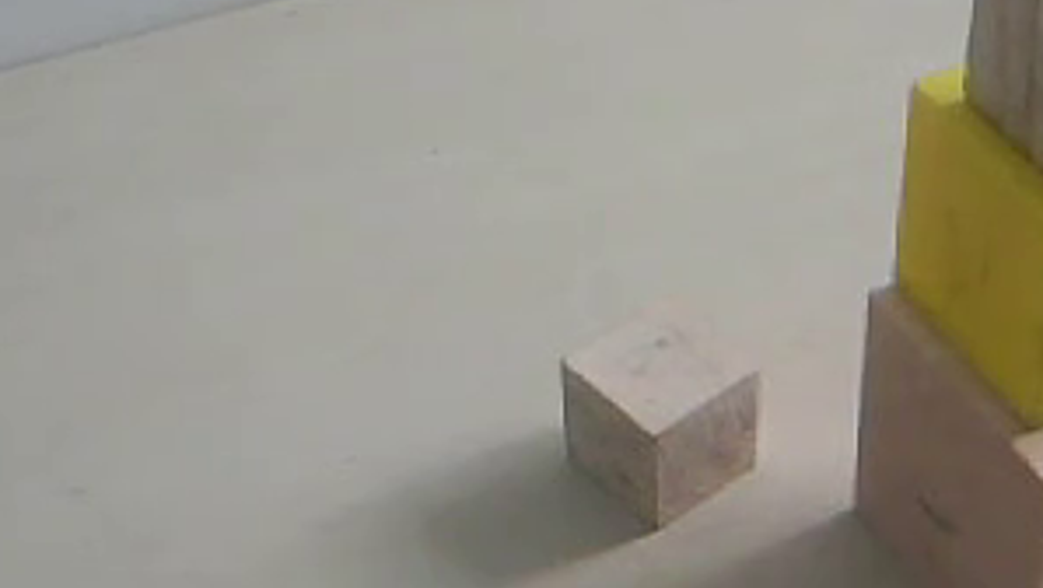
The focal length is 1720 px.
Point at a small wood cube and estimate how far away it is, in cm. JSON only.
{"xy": [663, 414], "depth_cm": 45.4}
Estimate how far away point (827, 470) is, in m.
0.49
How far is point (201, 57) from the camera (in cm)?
65.2
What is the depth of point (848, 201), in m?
0.59
